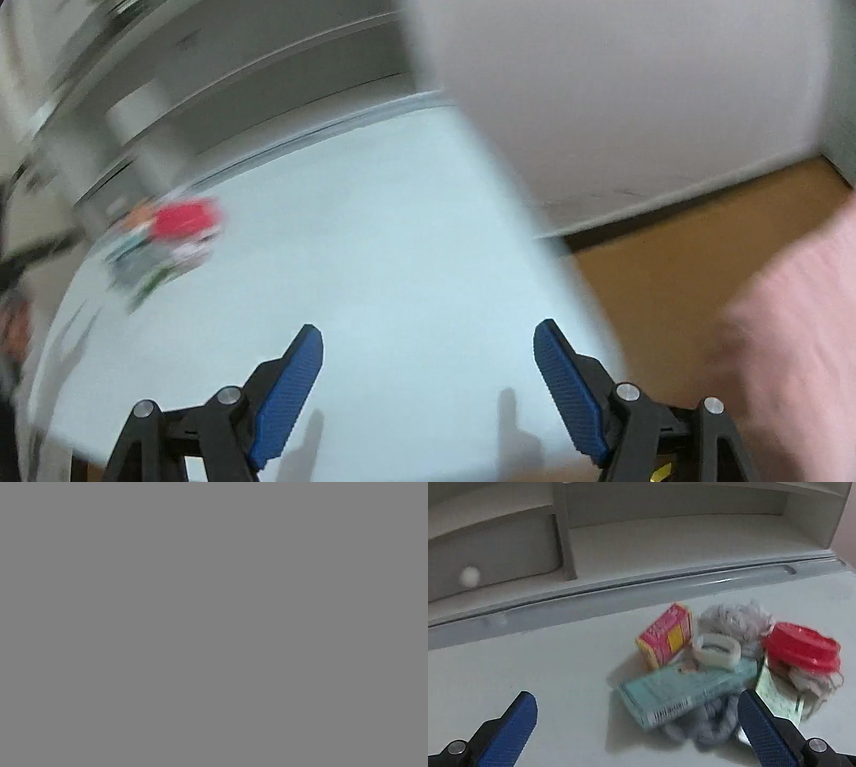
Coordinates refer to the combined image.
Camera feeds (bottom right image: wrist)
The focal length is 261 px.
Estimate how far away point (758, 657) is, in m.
0.210
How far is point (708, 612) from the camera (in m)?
0.250
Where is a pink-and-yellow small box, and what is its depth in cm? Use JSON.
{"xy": [665, 634], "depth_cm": 20.3}
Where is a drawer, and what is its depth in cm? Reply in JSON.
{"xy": [477, 562], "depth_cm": 27.1}
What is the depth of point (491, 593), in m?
0.299
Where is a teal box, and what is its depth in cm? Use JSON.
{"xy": [680, 696], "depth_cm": 17.6}
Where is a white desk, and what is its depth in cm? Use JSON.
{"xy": [506, 668], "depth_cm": 22.9}
